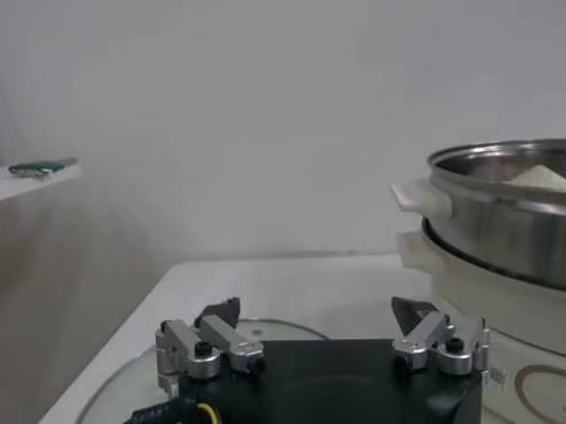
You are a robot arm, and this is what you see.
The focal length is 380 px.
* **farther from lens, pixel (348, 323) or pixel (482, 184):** Pixel (348, 323)
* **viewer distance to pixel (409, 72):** 24 in
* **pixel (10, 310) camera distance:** 32 in
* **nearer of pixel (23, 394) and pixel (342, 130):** Pixel (342, 130)
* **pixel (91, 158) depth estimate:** 28 in
